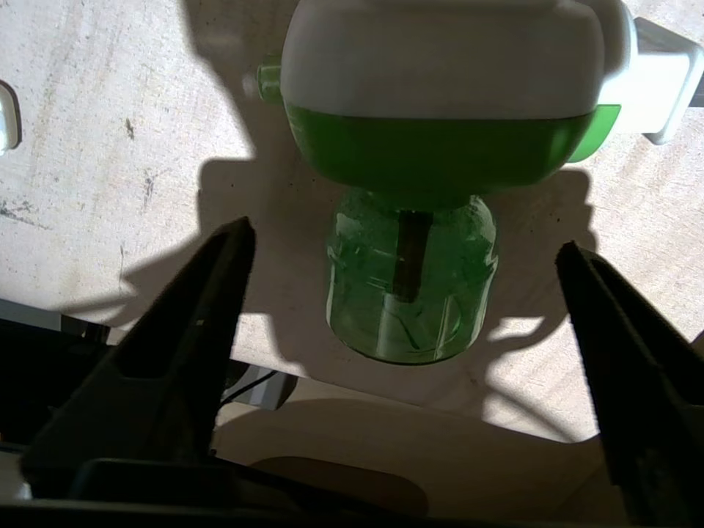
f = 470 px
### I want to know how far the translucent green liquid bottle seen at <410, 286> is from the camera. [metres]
0.107

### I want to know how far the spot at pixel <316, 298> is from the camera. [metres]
0.163

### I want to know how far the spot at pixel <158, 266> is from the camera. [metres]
0.156

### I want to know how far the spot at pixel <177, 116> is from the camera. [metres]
0.129

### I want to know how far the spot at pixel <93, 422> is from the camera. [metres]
0.066

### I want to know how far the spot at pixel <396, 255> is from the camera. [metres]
0.104

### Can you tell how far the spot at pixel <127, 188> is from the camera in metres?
0.141

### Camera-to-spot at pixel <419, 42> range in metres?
0.072

